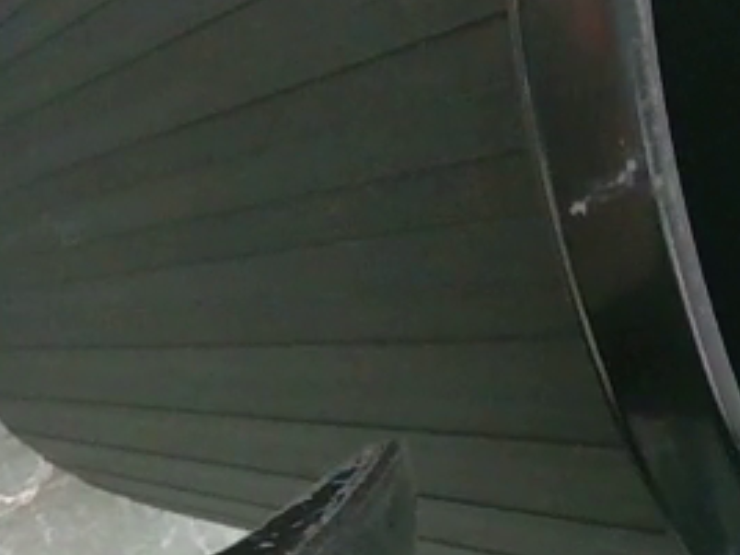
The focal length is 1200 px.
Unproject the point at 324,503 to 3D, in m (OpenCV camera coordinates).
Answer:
(-0.004, 0.023, 0.122)

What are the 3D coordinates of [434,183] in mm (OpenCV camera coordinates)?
(10, -13, 163)

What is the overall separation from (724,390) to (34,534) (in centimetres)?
27.1

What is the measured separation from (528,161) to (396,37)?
0.099 feet

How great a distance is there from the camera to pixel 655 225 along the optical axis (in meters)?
0.129

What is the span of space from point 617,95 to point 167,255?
4.77 inches

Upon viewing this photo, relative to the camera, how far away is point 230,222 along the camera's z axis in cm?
21.0

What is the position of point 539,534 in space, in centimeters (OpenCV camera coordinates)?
(2.6, 3.9, 17.9)

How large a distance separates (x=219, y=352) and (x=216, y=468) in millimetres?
39

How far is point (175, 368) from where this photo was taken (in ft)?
0.802

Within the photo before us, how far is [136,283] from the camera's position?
0.806 feet

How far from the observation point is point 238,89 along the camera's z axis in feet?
0.663

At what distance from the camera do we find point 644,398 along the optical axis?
0.137 metres

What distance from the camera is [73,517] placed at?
14.57 inches

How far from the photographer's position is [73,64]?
0.262 meters

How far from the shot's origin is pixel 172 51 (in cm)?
22.3

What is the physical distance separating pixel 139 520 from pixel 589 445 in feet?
0.827
